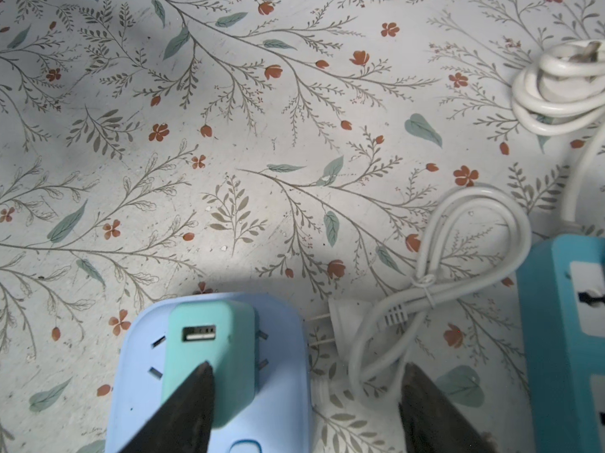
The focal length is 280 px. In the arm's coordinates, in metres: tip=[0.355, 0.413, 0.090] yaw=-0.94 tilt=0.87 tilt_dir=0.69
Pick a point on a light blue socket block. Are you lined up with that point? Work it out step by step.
Light blue socket block: pixel (567, 355)
Going straight down, the gripper lands at: (312, 368)
Error right in the image: about 0.122 m
Error up in the image: about 0.005 m
Image right, in the arm's axes = (cos(yaw), sin(yaw)) = (cos(-0.94), sin(-0.94)) = (0.590, -0.808)
Image up, in the arm's axes = (-sin(yaw), cos(yaw)) = (0.808, 0.590)
Move = error right * image right + error up * image up = 0.122 * (0.590, -0.808) + 0.005 * (0.808, 0.590) = (0.076, -0.096) m
New position = tip + move = (0.355, 0.413) + (0.076, -0.096) = (0.431, 0.317) m
Length of the move = sqrt(0.076^2 + (-0.096)^2) = 0.122 m
Lined up (within 0.02 m)? 0.122 >= 0.02, so no
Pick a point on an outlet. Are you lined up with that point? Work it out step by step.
Outlet: pixel (597, 325)
Going straight down, the gripper lands at: (312, 368)
Error right in the image: about 0.138 m
Error up in the image: about 0.018 m
Image right, in the arm's axes = (cos(yaw), sin(yaw)) = (cos(-0.94), sin(-0.94)) = (0.590, -0.808)
Image up, in the arm's axes = (-sin(yaw), cos(yaw)) = (0.808, 0.590)
Move = error right * image right + error up * image up = 0.138 * (0.590, -0.808) + 0.018 * (0.808, 0.590) = (0.096, -0.101) m
New position = tip + move = (0.355, 0.413) + (0.096, -0.101) = (0.451, 0.312) m
Length of the move = sqrt(0.096^2 + (-0.101)^2) = 0.139 m
Lined up (within 0.02 m)? 0.139 >= 0.02, so no
